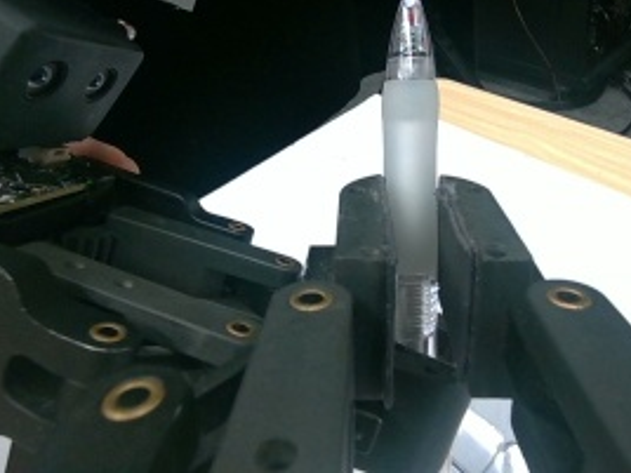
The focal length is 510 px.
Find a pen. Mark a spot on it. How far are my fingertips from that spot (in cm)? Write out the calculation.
Where the fingertips would meet: pixel (406, 219), depth ≈ 11.2 cm
Pen: pixel (410, 161), depth ≈ 12.8 cm
Ahead = object depth − fingertip depth = 12.8 − 11.2 = 1.6 cm
Right of the fingertips ≈ 0.2 cm
Down from the fingertips ≈ -1.4 cm
Distance = √(ahead² + right² + down²) = √(1.6² + 0.2² + (-1.4)²) = 2.1 cm
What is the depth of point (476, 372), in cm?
9.6
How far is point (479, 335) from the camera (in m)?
0.097
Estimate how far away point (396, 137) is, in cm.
12.9
